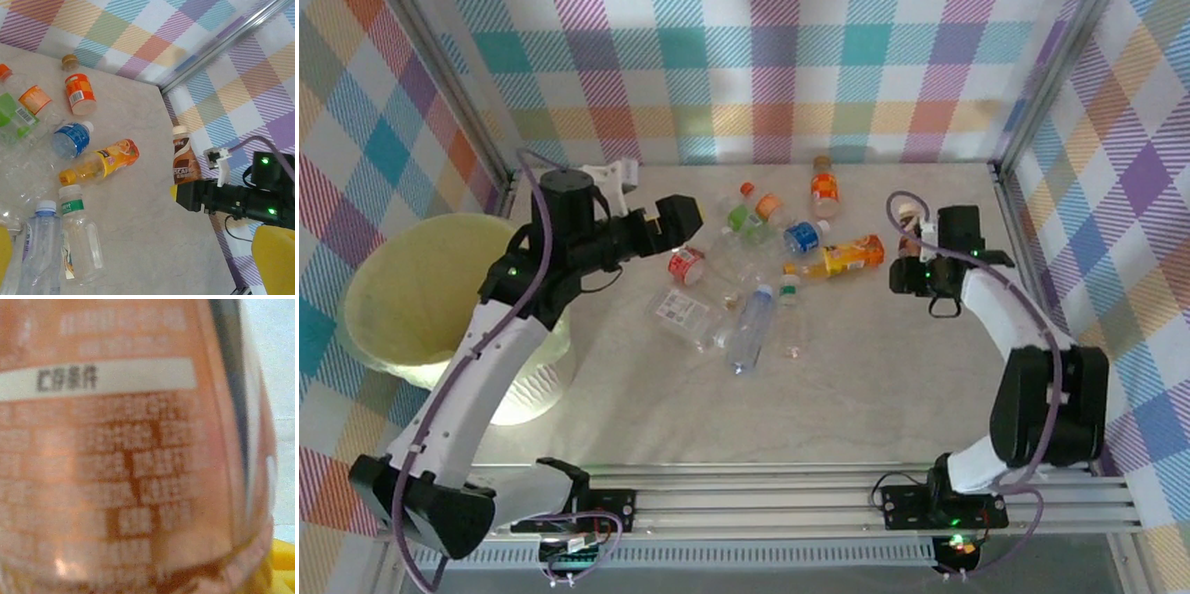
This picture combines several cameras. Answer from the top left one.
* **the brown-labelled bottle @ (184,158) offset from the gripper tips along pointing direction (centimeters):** 37.6
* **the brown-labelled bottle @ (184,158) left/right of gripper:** right
